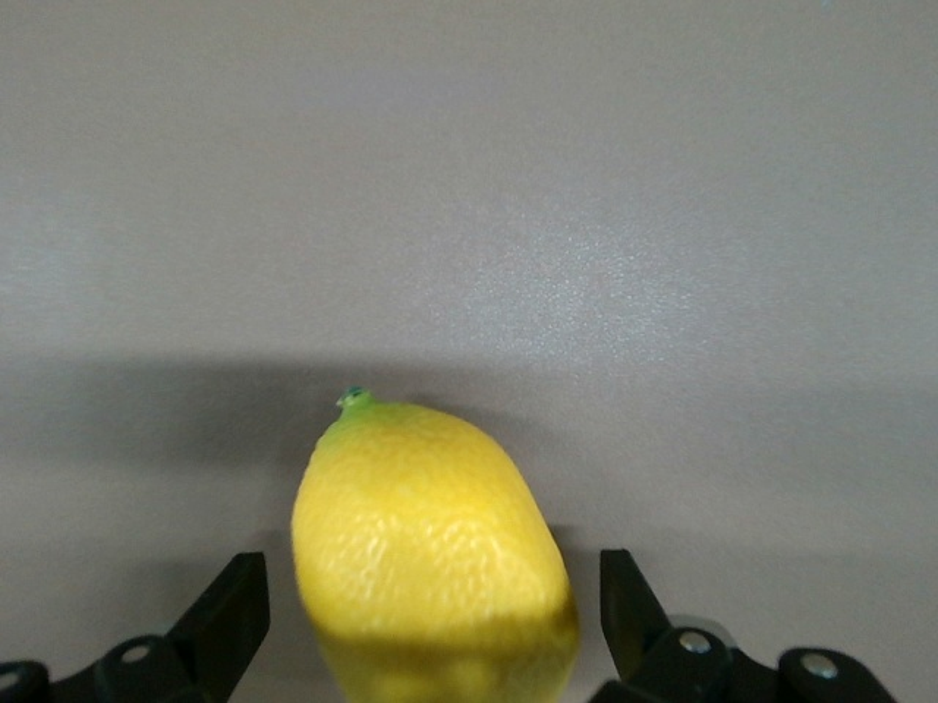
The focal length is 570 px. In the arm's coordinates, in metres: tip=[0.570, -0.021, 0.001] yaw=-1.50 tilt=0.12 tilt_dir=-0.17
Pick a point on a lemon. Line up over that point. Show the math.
Lemon: pixel (434, 585)
Going straight down, the gripper lands at: (435, 560)
Offset right in the picture ≈ 0.002 m
Offset up in the picture ≈ 0.012 m, ignoring height (the point only appears below the landing spot because of the viewpoint)
Picture right, in the arm's axes = (cos(yaw), sin(yaw)) = (cos(-1.50), sin(-1.50)) = (0.071, -0.997)
Picture up, in the arm's axes = (-sin(yaw), cos(yaw)) = (0.997, 0.071)
Move = offset right * picture right + offset up * picture up = 0.002 * (0.071, -0.997) + 0.012 * (0.997, 0.071) = (0.012, -0.001) m
Goal = tip + move = (0.570, -0.021) + (0.012, -0.001) = (0.582, -0.022) m
Distance to move = sqrt(0.012^2 + (-0.001)^2) = 0.012 m
Lined up to begin with (within 0.02 m)? 0.012 < 0.02, so yes
